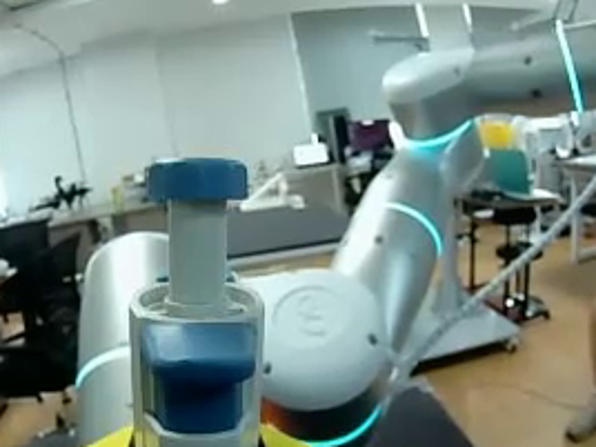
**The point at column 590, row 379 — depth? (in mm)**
1849 mm

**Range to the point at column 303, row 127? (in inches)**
208.6 in

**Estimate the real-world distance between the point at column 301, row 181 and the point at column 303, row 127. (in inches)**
25.3 in

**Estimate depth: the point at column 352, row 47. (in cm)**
534.8 cm

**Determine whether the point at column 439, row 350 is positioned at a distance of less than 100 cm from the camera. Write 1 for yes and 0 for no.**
0

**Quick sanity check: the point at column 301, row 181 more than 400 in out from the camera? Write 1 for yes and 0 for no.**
0

